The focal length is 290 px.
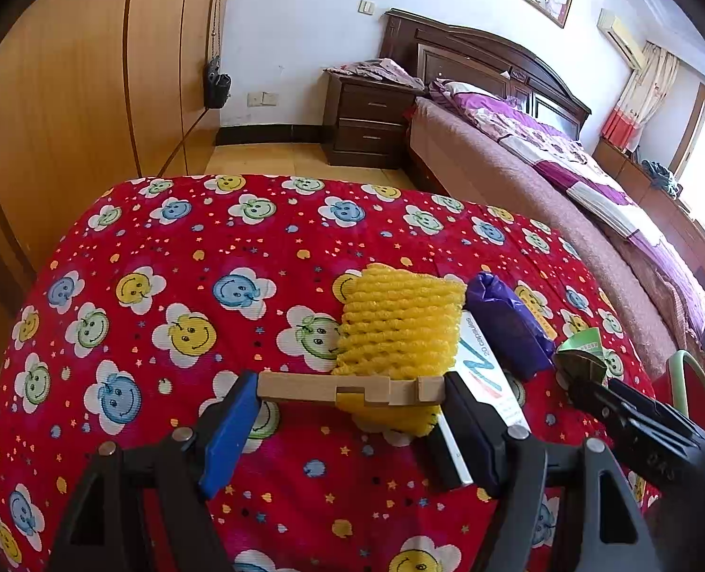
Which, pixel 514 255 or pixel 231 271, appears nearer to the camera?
pixel 231 271

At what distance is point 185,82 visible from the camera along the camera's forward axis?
2.224 ft

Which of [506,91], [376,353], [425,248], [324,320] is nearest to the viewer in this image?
[376,353]

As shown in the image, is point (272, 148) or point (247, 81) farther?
point (272, 148)

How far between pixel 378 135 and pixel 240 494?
1.601 meters

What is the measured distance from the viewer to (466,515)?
0.098m

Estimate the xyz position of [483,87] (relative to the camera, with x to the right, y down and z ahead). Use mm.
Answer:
(844, -1298, 1421)

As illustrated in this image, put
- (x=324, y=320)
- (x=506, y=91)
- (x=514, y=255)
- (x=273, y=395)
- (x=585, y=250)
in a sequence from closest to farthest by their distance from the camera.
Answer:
(x=273, y=395), (x=324, y=320), (x=514, y=255), (x=585, y=250), (x=506, y=91)

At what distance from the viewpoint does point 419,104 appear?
1273mm

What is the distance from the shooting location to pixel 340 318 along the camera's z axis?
0.536ft

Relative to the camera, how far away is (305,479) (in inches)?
4.08

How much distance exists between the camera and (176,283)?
0.160 metres

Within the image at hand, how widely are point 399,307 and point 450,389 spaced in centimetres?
5.1

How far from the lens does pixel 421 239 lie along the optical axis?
22.9 cm

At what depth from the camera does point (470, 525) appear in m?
0.094

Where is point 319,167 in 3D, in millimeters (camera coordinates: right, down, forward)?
(-175, -636, 1458)

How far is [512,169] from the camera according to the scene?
83.4 cm

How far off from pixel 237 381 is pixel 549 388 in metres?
0.186

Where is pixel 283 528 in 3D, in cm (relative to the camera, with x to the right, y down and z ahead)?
(-2.8, 9.8, 8.5)

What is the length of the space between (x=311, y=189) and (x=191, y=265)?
0.127 meters

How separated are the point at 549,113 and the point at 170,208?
2646mm

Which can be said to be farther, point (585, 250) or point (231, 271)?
point (585, 250)

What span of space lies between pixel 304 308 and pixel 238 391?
2.99 inches
